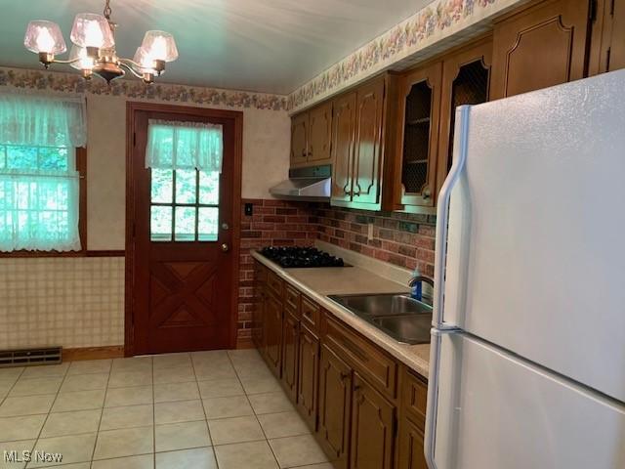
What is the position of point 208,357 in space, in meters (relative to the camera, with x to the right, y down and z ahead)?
(-0.94, 1.10, 4.21)

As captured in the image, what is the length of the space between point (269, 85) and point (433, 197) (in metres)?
2.28

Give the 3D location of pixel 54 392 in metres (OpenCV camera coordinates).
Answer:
(-1.87, 1.14, 3.38)

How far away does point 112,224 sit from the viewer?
3979 millimetres

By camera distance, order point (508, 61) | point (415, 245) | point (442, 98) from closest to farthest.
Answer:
point (508, 61), point (442, 98), point (415, 245)

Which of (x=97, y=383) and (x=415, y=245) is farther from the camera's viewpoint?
(x=97, y=383)

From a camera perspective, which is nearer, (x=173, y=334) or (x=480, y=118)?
(x=480, y=118)

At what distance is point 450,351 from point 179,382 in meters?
2.92

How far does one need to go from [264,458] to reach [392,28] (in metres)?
2.45

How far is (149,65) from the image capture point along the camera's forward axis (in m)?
2.09

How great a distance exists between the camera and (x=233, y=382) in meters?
3.67

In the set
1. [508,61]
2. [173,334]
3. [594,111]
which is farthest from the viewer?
[173,334]

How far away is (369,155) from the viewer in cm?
275

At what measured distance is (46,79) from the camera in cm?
372

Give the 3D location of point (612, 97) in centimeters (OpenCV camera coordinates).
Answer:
(53, -24, 83)

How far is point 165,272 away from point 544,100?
3.71m

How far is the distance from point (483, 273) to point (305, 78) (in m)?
2.92

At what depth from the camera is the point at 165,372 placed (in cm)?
382

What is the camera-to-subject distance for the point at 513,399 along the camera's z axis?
40.9 inches

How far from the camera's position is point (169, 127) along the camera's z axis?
404 cm

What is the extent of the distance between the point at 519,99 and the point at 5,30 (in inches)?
117

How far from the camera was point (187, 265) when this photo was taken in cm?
423

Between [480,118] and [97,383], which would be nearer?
[480,118]
